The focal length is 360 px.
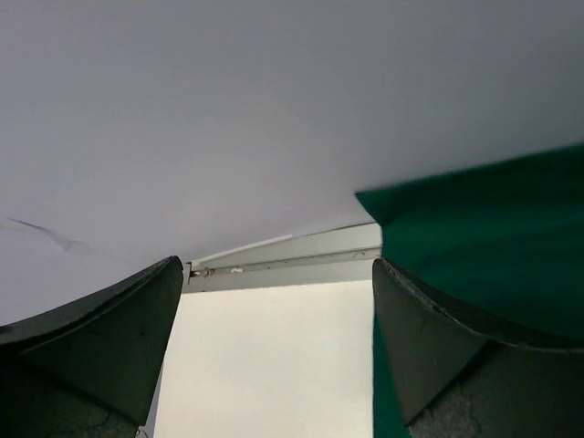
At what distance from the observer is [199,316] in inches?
16.47

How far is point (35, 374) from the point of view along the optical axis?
6.3 centimetres

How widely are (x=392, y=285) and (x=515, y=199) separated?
149 millimetres

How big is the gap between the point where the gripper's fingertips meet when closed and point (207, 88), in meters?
0.083

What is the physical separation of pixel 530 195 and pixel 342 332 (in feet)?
0.525

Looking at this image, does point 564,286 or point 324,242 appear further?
point 324,242

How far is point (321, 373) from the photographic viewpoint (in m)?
0.282

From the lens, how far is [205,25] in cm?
12.8

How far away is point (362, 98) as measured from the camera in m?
0.158

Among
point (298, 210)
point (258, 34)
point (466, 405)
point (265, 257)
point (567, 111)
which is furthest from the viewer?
point (265, 257)

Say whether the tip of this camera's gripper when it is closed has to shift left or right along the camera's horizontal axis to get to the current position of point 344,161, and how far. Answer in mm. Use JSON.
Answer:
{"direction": "right", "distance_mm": 38}

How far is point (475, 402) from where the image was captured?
6.6 cm

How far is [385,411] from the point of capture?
238mm

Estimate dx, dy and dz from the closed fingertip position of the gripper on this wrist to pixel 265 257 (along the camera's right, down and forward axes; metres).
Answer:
(-0.019, 0.019, 0.218)

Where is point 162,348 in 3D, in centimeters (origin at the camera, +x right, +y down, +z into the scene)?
(-4.4, 4.4, 12.5)

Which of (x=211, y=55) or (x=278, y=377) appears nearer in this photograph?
(x=211, y=55)

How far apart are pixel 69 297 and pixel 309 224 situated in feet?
0.973

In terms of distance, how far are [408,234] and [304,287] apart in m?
0.105

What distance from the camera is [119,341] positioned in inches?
3.70

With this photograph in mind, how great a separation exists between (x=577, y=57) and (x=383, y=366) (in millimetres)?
204

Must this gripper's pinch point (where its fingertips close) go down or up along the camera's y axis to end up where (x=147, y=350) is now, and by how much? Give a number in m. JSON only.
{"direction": "down", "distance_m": 0.023}

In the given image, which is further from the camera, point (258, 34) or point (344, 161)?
point (344, 161)

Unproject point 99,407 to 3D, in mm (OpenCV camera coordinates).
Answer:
(-45, 44, 84)

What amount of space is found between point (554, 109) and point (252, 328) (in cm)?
29.2

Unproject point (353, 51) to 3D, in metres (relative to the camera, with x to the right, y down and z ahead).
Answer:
(0.025, -0.065, 0.136)

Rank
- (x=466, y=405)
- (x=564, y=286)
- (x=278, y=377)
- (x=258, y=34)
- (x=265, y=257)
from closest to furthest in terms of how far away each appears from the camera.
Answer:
(x=466, y=405), (x=258, y=34), (x=564, y=286), (x=278, y=377), (x=265, y=257)

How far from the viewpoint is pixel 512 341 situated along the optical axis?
0.063m
